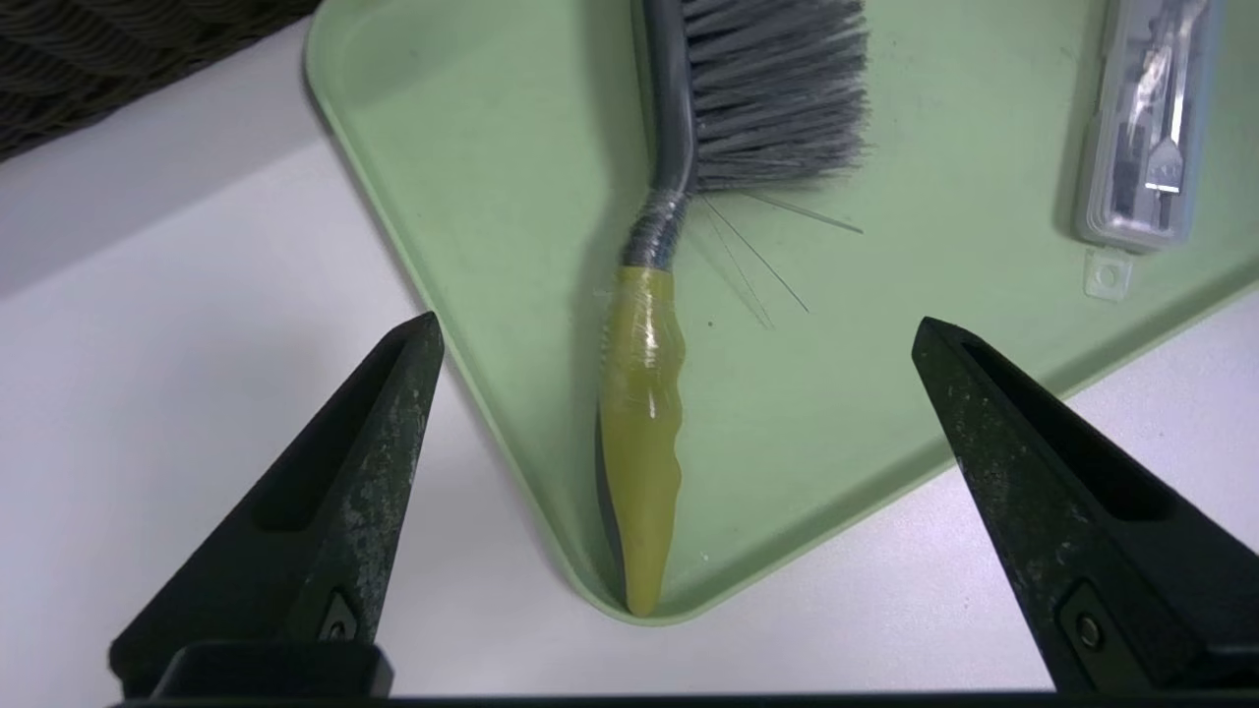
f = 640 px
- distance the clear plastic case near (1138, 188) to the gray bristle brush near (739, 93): 15.7 cm
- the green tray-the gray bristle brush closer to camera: the gray bristle brush
